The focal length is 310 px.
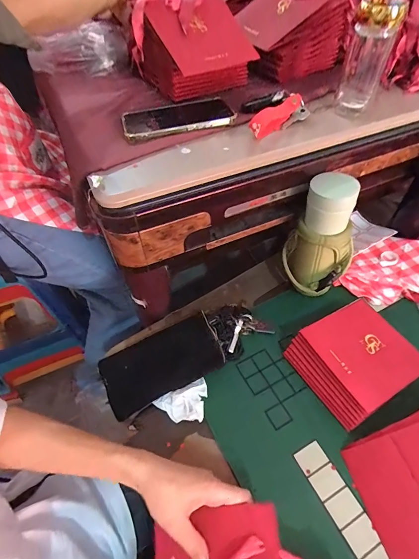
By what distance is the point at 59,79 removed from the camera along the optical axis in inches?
26.04

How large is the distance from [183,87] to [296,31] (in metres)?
0.198

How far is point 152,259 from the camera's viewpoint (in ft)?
1.465

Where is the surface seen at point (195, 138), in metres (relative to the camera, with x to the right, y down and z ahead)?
(-0.020, -0.195, 0.431)

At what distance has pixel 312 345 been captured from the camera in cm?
47.8

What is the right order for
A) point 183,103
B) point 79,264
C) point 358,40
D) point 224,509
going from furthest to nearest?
1. point 79,264
2. point 183,103
3. point 358,40
4. point 224,509

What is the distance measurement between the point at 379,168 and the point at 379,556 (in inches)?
21.40

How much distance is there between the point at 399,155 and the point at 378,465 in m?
0.475

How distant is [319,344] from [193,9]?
533mm

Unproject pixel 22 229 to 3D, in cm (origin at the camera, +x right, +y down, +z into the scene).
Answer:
(-34.4, -9.3, 57.1)

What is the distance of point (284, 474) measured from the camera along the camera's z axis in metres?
0.416

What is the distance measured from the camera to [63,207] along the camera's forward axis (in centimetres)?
62.9

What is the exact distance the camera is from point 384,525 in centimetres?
37.4

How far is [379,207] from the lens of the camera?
69.8 centimetres

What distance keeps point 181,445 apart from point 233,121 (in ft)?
1.540

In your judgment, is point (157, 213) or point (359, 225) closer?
point (157, 213)

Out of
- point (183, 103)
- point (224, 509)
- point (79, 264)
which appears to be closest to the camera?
point (224, 509)

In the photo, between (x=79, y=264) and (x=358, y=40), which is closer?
(x=358, y=40)

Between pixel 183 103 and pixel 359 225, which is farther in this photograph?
pixel 359 225

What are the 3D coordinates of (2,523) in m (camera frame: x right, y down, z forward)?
(-0.228, 0.267, 0.341)

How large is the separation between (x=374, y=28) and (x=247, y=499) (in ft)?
1.956

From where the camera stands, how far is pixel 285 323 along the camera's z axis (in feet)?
1.835

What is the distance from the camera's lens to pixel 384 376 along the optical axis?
0.449 meters
